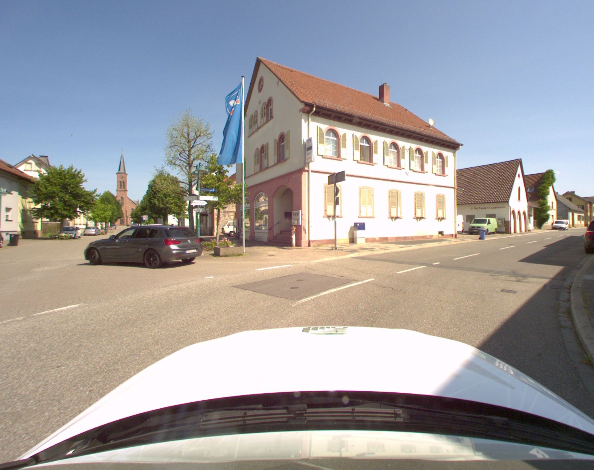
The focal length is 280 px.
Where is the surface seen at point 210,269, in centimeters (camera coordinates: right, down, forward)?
(-286, 112, 992)

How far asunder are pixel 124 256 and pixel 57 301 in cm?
397

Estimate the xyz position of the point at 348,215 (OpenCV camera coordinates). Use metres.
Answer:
(3.49, -1.30, 18.28)

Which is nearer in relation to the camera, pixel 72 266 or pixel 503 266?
pixel 503 266

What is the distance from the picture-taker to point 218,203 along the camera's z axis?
52.0ft

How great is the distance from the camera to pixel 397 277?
7.78 metres

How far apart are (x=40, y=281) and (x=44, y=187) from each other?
33165 millimetres

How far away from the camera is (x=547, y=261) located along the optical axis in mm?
10254

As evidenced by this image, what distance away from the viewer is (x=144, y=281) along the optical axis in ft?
26.3

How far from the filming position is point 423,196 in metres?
22.2

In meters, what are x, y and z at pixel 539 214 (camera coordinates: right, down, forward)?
(44.85, -3.71, 47.66)

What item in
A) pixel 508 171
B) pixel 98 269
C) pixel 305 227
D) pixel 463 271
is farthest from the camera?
pixel 508 171

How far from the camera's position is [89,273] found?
9.16 meters

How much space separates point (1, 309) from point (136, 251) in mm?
4184

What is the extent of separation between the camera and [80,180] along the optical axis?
36.4 metres

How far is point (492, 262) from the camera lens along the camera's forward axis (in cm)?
1029

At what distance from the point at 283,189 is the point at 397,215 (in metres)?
8.61

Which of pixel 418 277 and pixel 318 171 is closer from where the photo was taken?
pixel 418 277

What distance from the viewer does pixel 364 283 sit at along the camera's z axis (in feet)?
23.5

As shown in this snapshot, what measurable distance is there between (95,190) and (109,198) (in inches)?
1390

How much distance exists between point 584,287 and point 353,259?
7342 millimetres

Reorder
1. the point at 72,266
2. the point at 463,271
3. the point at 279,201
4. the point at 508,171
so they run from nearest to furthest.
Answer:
the point at 463,271, the point at 72,266, the point at 279,201, the point at 508,171

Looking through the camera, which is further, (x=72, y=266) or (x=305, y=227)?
(x=305, y=227)
